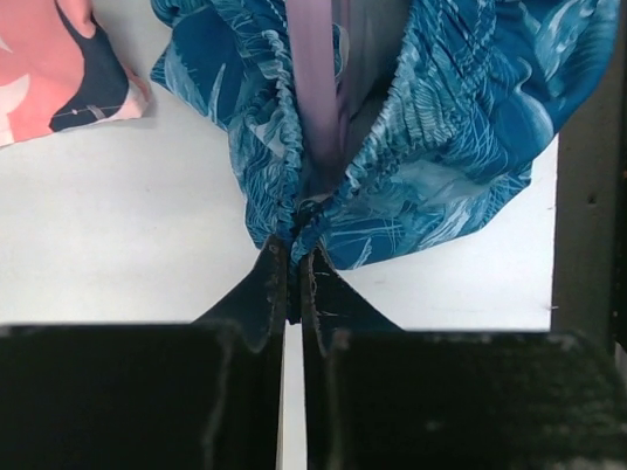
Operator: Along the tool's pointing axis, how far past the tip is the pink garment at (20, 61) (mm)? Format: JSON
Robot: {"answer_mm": 172}
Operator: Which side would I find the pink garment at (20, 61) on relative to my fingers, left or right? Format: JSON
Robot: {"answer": "left"}
